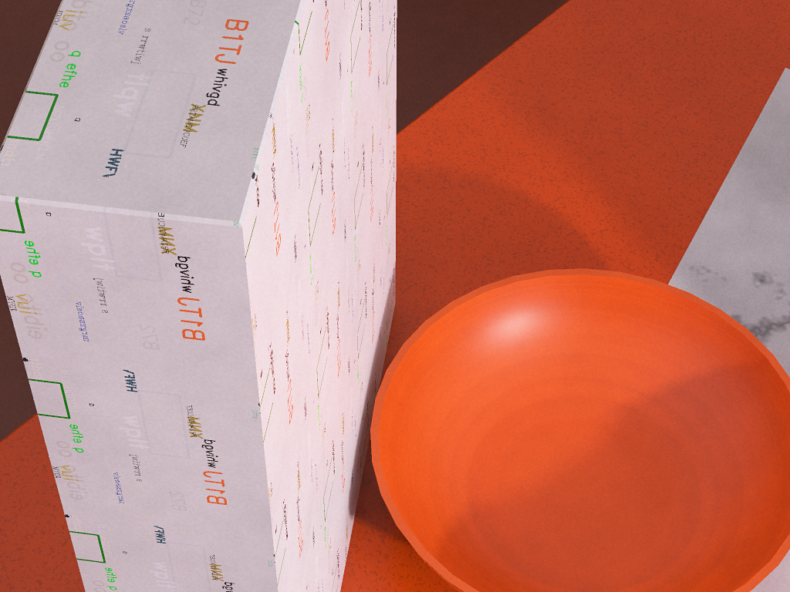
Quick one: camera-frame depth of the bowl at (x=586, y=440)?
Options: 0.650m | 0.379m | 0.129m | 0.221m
0.650m
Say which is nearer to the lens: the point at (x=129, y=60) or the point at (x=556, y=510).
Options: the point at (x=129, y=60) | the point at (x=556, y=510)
the point at (x=129, y=60)
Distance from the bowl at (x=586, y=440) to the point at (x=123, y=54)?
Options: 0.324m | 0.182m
0.324m
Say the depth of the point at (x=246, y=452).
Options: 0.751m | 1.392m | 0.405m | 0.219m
0.405m
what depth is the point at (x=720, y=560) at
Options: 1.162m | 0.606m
0.606m
